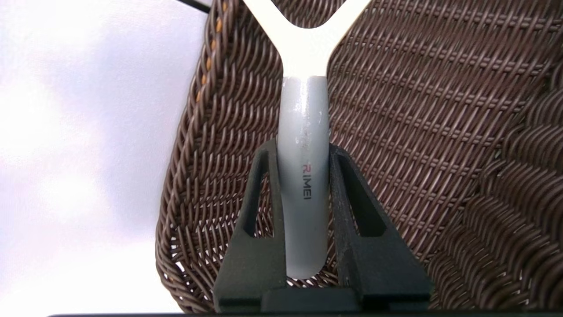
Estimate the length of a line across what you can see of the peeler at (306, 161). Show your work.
Actual span ≈ 12.4 cm
Edges: (306, 28), (306, 278)
Apparent span = 278 − 28 = 250 px
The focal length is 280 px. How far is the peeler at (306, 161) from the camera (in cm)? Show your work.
Depth = focal length × actual span / apparent span = 280 × 12.4 / 250 = 13.9 cm
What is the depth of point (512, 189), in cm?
14.2
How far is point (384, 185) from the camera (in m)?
0.205
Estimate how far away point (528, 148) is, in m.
0.144
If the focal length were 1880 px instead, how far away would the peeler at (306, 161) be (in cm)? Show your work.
Depth = focal length × actual span / apparent span = 1880 × 12.4 / 250 = 93.2 cm
